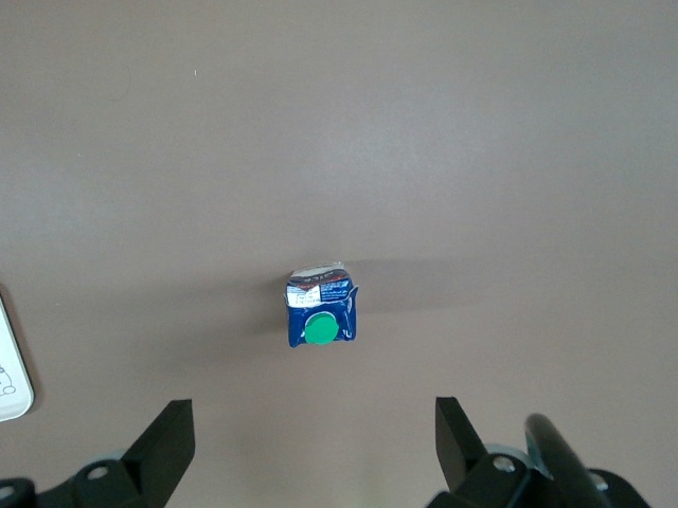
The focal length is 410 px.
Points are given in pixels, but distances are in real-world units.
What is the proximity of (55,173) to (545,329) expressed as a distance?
764 mm

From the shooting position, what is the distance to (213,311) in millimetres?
616

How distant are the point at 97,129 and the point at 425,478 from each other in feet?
2.394

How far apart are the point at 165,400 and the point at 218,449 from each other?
0.374ft

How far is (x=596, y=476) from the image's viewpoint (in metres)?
0.094

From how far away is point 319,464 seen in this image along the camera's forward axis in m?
0.653

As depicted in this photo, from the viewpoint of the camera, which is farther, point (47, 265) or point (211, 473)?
point (211, 473)

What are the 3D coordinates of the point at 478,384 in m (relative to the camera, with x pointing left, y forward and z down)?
(-0.214, 0.640, 0.203)

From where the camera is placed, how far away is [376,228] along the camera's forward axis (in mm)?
604

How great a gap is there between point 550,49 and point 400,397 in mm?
557

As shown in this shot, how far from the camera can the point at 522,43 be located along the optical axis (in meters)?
0.573

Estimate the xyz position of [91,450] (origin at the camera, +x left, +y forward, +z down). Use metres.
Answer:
(0.395, 0.642, 0.308)

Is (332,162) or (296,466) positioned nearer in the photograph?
(332,162)

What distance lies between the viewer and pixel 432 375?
63.6 centimetres

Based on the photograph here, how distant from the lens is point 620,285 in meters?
0.623

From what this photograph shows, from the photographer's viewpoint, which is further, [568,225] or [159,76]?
[568,225]

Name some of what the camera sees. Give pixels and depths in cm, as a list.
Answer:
- milk (321,308): 41.3 cm

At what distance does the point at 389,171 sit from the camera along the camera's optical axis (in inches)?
23.36
